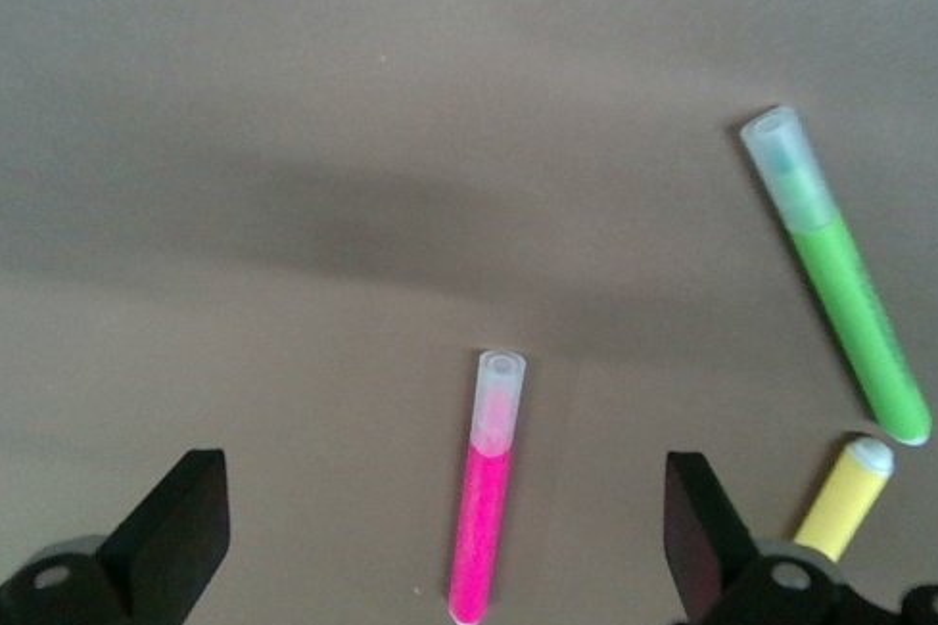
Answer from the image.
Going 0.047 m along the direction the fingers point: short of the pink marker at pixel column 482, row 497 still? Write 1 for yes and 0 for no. 1
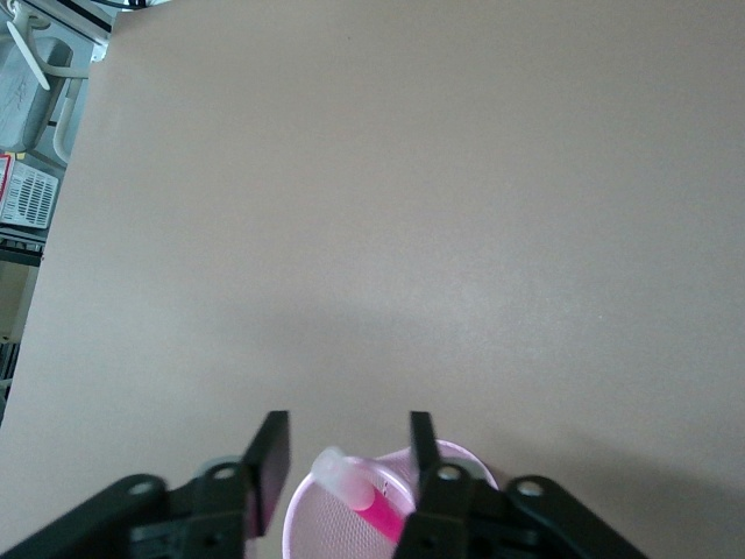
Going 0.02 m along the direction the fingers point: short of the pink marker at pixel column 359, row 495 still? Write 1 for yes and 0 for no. 1
